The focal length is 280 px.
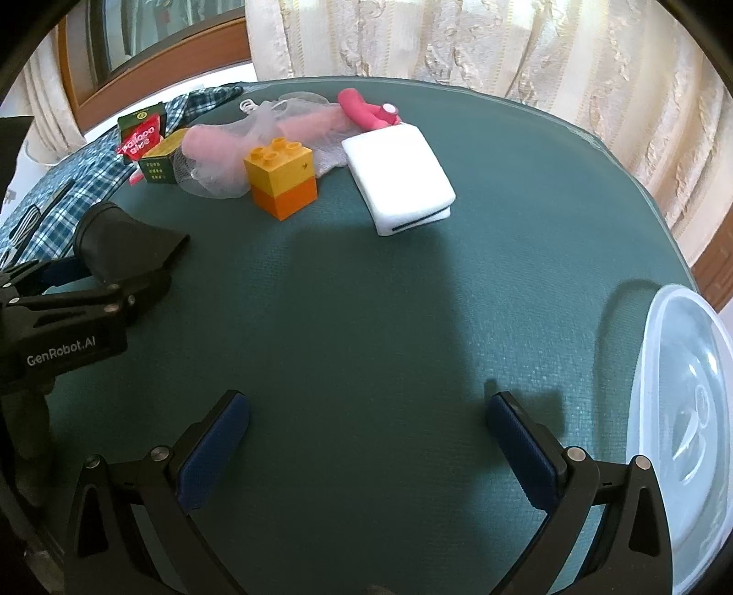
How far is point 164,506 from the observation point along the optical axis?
0.135 feet

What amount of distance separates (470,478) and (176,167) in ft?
0.895

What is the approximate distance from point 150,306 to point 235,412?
0.329 feet

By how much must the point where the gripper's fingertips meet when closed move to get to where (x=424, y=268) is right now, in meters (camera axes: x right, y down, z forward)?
(0.030, -0.060, 0.022)

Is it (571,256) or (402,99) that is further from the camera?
(402,99)

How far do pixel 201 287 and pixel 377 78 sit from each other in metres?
0.508

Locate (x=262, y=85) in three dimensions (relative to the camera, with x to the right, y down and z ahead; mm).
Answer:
(-213, -458, 404)

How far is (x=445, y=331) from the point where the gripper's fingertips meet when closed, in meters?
0.045

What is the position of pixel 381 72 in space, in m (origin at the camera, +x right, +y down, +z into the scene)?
(0.028, -0.463, 0.398)

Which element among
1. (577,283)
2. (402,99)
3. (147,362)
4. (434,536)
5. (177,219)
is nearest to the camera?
(434,536)

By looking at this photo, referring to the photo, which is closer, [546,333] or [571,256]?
[546,333]

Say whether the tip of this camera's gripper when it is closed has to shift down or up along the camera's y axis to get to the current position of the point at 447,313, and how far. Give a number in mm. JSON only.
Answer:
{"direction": "up", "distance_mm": 35}

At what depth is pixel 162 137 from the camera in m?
0.217

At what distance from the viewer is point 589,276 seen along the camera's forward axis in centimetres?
15.5

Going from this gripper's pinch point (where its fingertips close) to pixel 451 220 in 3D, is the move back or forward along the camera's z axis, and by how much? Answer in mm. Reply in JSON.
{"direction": "forward", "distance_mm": 44}

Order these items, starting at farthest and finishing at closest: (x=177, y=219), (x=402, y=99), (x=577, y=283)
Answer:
(x=402, y=99) → (x=177, y=219) → (x=577, y=283)

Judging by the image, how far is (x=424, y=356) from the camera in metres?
0.125

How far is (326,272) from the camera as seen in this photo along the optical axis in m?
0.149

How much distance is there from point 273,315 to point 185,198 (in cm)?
15.6

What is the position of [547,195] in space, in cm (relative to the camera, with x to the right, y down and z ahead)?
(16.4, -10.6, 20.3)

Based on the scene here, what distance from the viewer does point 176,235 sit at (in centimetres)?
14.8

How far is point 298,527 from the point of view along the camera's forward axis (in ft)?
0.278

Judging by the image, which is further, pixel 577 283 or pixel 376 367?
pixel 577 283

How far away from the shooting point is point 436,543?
0.082 metres

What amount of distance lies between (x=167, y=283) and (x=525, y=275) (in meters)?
0.217

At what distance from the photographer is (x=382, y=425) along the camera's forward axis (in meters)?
0.109

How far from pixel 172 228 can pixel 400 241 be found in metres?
0.170
